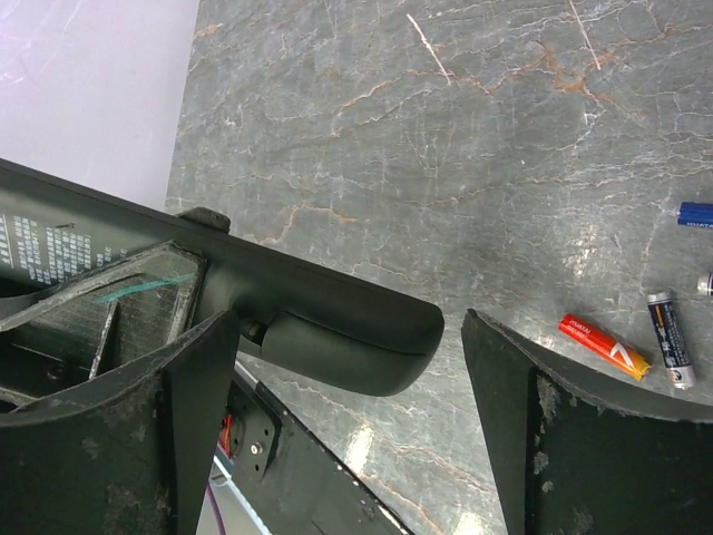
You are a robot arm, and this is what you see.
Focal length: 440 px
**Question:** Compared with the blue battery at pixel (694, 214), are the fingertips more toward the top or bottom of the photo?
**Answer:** bottom

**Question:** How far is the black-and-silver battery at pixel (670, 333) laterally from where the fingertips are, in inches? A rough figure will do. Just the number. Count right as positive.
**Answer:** 6

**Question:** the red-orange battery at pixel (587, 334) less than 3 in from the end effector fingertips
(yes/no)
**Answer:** no

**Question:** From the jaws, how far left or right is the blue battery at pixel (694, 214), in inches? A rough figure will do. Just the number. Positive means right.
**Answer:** 6

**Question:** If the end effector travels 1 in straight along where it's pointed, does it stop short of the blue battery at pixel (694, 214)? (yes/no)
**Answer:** yes

